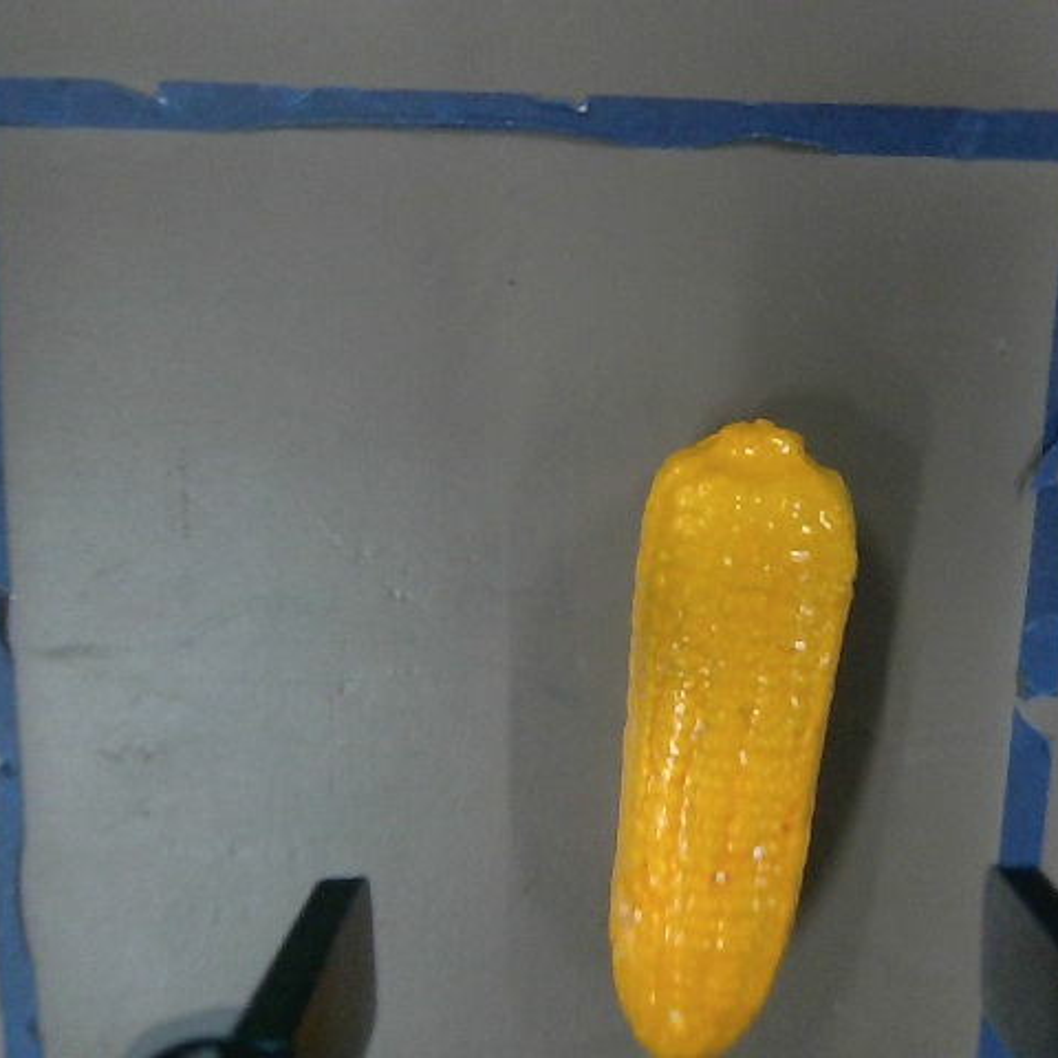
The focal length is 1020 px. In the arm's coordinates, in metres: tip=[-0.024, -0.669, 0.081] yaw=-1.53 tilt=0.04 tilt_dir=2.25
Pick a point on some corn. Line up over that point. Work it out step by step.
Corn: pixel (746, 574)
Spot straight below the gripper: (665, 813)
Offset right in the image ≈ 0.015 m
Offset up in the image ≈ 0.047 m
Image right, in the arm's axes = (cos(yaw), sin(yaw)) = (cos(-1.53), sin(-1.53)) = (0.041, -0.999)
Image up, in the arm's axes = (-sin(yaw), cos(yaw)) = (0.999, 0.041)
Move = offset right × image right + offset up × image up = 0.015 × (0.041, -0.999) + 0.047 × (0.999, 0.041) = (0.048, -0.013) m
New position = tip + move = (-0.024, -0.669) + (0.048, -0.013) = (0.024, -0.682) m
Length of the move = √(0.048² + (-0.013)²) = 0.050 m
Already lined up (within 0.02 m)? 0.050 ≥ 0.02, so no
